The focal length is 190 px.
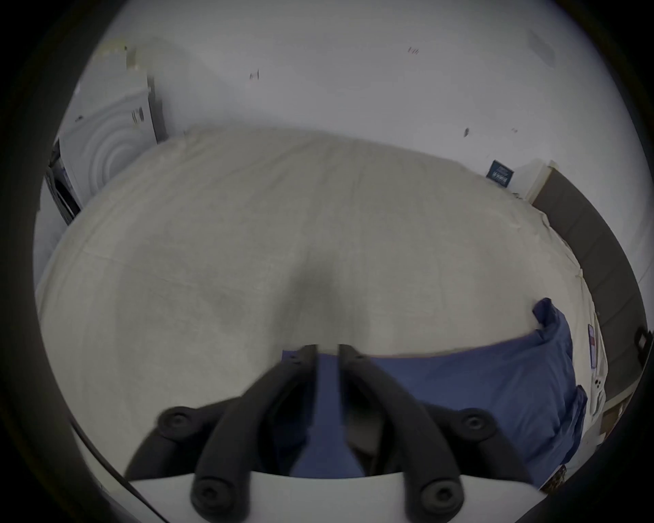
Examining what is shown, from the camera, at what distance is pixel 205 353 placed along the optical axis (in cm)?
15.3

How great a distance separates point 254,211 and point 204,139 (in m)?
0.591

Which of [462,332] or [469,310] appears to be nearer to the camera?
[462,332]

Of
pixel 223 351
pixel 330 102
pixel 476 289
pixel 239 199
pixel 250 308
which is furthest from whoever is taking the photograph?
pixel 330 102

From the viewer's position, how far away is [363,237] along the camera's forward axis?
274mm

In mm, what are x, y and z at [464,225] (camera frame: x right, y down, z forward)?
(295, -78, 345)

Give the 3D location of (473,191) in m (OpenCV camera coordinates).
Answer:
(0.487, -0.234, 0.495)

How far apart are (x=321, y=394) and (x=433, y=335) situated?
14.0 centimetres

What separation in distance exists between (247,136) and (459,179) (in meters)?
0.768

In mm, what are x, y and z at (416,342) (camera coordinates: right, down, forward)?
(97, 89, 185)

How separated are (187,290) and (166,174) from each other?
410 millimetres

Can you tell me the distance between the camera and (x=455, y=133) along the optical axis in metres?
0.620

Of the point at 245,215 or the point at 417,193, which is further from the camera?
the point at 417,193

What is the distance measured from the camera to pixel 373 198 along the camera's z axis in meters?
0.348

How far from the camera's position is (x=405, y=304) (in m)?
0.214

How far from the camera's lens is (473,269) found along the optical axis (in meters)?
0.268

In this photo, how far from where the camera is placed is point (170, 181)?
336 millimetres

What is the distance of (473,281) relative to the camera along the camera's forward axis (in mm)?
251

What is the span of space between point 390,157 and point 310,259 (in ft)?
1.640

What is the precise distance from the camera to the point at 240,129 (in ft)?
2.080

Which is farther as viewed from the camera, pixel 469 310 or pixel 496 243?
pixel 496 243

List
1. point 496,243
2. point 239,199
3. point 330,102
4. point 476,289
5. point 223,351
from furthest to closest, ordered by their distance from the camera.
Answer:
1. point 330,102
2. point 496,243
3. point 239,199
4. point 476,289
5. point 223,351

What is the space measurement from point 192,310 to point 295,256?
0.465ft
